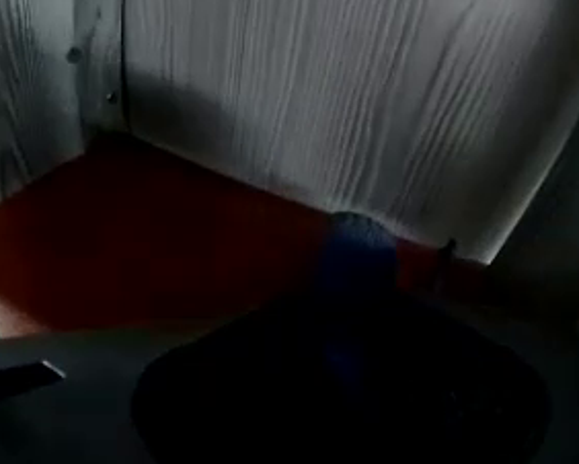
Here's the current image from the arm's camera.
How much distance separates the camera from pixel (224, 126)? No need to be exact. 0.16 meters
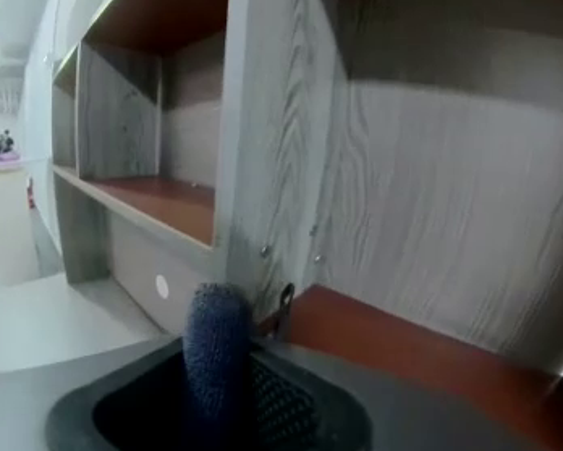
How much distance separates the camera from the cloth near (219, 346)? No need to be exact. 0.09 meters
